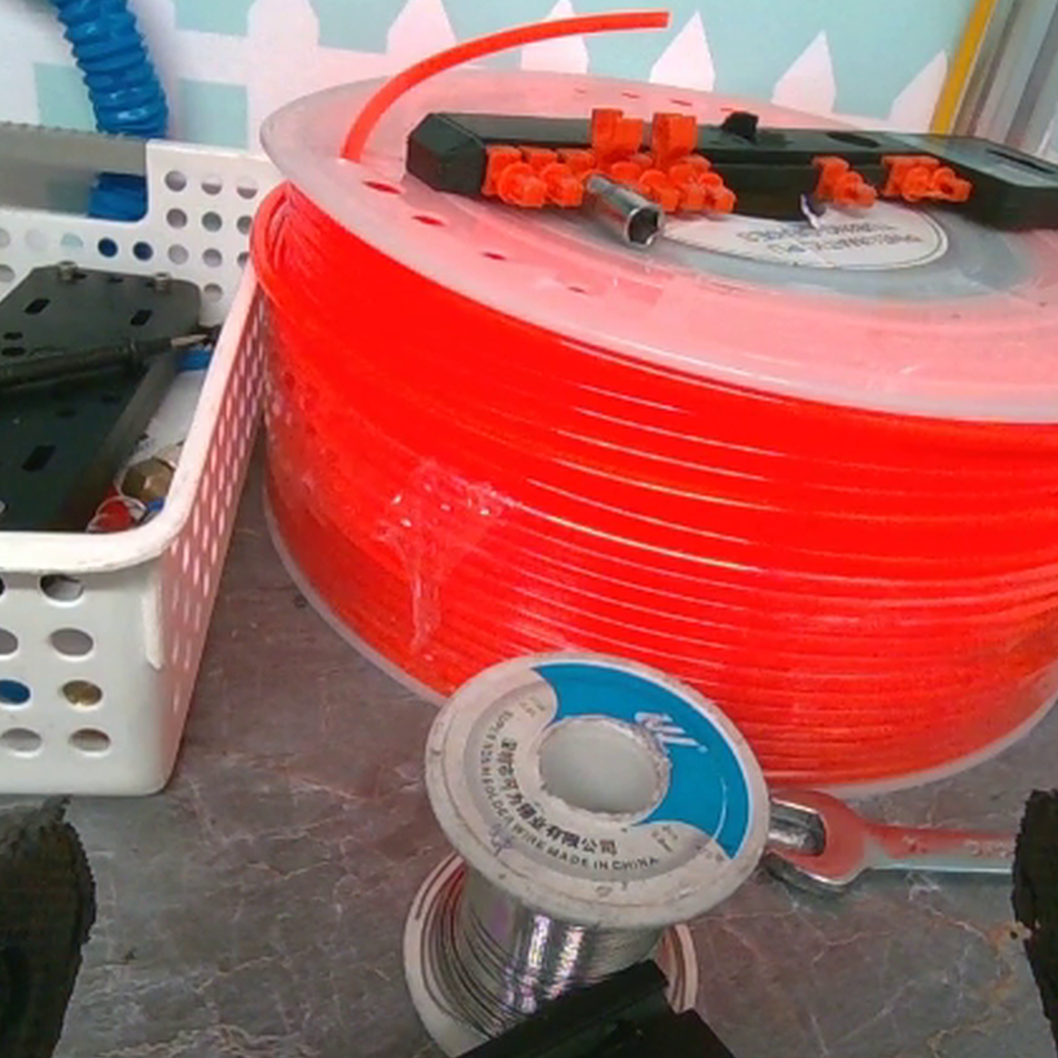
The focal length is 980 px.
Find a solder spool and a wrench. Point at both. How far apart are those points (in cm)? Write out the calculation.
Solder spool: pixel (598, 794), depth ≈ 18.0 cm
Wrench: pixel (827, 845), depth ≈ 24.3 cm
Gap across the image ≈ 7.0 cm
Depth gap = 24.3 − 18.0 = 6.3 cm
Straight-line distance = √(gap across the image² + depth gap²) = √(7.0² + 6.3²) = 9.4 cm
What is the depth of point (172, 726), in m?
0.229
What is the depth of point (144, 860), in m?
0.220
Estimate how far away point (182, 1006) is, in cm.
19.4
